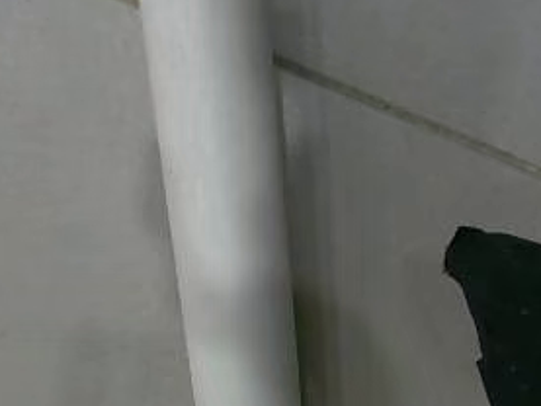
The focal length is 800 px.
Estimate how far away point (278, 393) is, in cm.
18.6
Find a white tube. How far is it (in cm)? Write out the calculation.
Pixel: (227, 303)
Opposite edges: (169, 210), (281, 195)
Apparent size = sqrt((281 - 169)^2 + (210 - 195)^2) = 113 px
True size: about 2.5 cm
Depth = focal length * true size / apparent size = 800 * 2.5 / 113 = 17.7 cm
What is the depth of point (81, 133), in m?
0.216
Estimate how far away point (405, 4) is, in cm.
19.0
